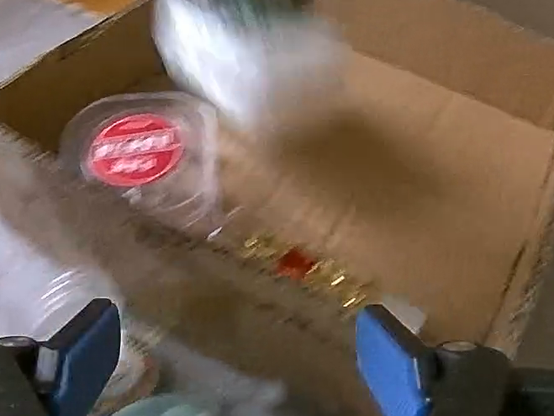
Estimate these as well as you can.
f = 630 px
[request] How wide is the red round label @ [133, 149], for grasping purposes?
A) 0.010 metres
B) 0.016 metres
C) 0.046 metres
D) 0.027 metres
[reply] C
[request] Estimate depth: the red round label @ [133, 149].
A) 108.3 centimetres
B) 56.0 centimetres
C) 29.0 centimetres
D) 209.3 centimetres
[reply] C
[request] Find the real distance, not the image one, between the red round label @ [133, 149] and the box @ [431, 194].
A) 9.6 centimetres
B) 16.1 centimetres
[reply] B
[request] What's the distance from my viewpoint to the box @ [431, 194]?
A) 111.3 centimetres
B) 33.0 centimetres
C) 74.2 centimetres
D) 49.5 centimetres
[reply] B
